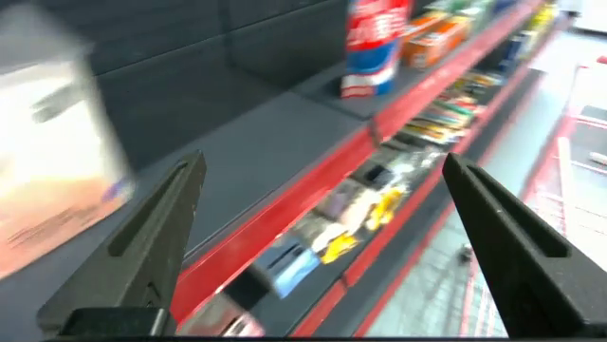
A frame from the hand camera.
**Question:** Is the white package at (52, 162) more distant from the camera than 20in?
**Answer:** no

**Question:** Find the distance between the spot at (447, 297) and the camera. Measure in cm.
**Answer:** The depth is 123.1cm.

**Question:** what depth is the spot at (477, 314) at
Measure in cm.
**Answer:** About 115.9cm.

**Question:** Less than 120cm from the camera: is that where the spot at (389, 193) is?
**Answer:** yes

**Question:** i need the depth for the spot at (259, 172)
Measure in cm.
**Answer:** The depth is 35.4cm.

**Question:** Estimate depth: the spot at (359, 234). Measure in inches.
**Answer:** The camera is 31.9in from the spot at (359, 234).

